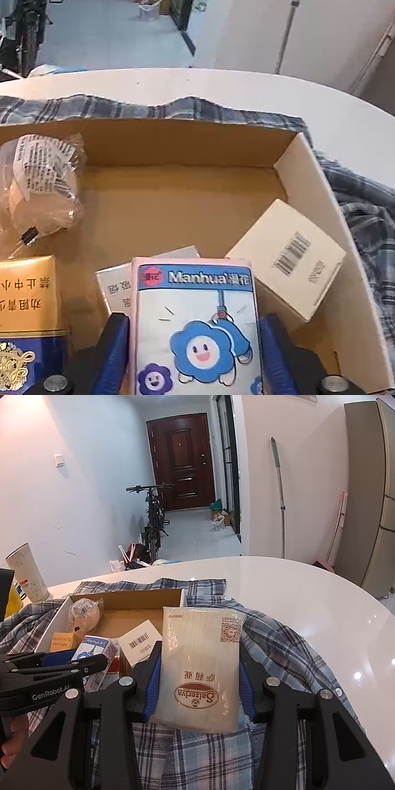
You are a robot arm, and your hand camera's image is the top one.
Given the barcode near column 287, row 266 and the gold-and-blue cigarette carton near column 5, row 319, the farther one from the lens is the barcode.
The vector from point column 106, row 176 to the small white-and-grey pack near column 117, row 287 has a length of 91mm.
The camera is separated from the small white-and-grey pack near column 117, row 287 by 148mm.
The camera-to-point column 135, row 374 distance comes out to 97mm.
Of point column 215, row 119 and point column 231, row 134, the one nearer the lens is point column 231, row 134.
